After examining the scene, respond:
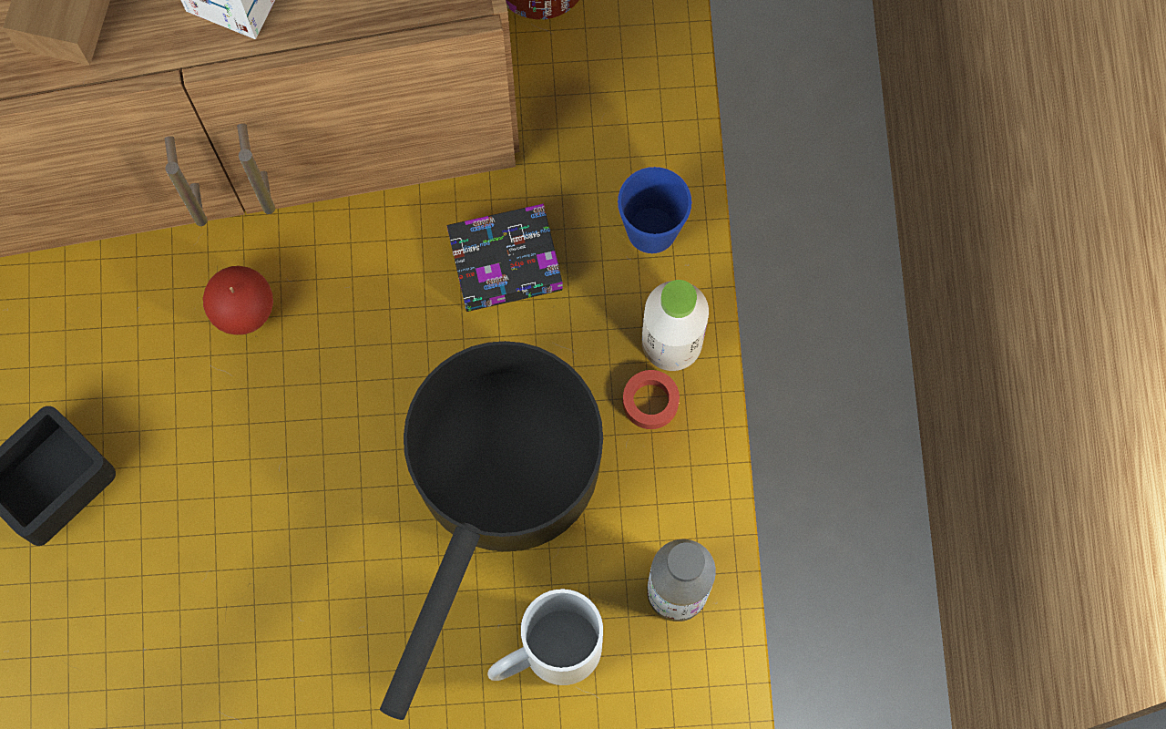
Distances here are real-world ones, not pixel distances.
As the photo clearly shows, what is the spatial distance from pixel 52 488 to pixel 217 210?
0.29m

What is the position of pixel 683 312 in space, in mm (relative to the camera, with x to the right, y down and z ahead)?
(84, -44, 1783)

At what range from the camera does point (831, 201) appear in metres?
2.75

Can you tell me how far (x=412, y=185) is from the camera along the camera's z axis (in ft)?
6.45

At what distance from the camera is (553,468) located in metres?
1.90

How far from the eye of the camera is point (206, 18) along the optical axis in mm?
1658

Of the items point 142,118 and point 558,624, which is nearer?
point 142,118

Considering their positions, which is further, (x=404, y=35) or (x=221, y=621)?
(x=221, y=621)

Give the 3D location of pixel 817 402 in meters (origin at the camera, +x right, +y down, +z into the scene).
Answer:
(0.296, 0.048, 2.683)

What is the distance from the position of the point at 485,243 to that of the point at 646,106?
0.21 metres

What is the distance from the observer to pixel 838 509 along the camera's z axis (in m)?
2.65

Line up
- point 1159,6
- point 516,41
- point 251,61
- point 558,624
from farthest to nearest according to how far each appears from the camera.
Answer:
point 516,41
point 558,624
point 251,61
point 1159,6

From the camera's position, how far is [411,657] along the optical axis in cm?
174.1

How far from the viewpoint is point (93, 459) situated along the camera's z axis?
1.85 m

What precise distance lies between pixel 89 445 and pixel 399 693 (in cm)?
36.4

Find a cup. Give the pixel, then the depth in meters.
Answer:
[654,208], 1.955 meters

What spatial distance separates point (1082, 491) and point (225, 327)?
2.524 feet

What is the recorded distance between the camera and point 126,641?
186.2cm
